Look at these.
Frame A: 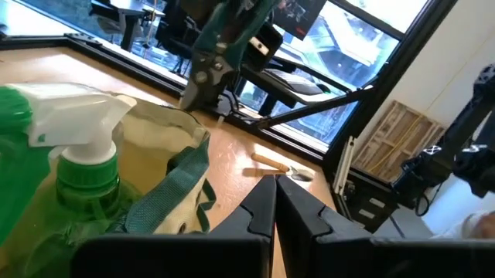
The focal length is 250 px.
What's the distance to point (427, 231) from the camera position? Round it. 9 feet.
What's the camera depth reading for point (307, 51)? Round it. 11 feet.
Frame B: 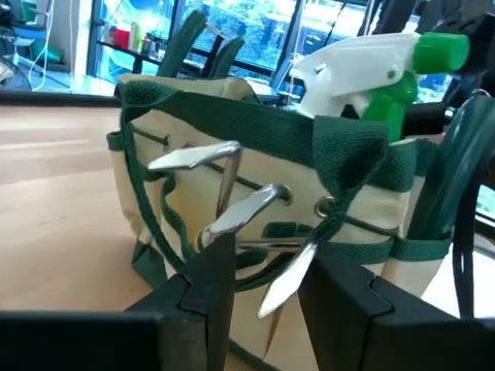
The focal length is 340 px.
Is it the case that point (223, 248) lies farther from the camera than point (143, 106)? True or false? False.
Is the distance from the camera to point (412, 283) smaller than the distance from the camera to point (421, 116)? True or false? True.
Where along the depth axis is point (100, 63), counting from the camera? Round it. 15 feet.
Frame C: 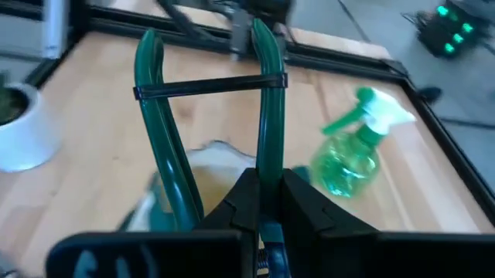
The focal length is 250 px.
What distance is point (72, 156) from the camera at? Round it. 1 foot.
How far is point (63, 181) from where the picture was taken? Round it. 1 foot.
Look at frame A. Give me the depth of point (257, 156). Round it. 2 feet.
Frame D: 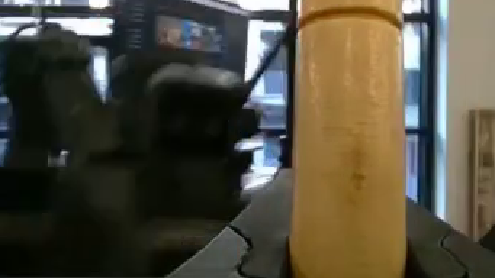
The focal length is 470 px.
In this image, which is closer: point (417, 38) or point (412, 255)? Point (412, 255).
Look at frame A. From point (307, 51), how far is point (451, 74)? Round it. 5 feet.
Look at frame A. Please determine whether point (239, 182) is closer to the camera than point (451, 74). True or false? True.
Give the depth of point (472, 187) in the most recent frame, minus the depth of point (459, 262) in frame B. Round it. 10 feet.
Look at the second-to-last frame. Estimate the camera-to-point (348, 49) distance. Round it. 2 feet.
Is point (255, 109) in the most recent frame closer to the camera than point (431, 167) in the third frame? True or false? True.
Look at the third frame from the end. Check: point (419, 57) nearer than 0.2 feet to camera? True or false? False.
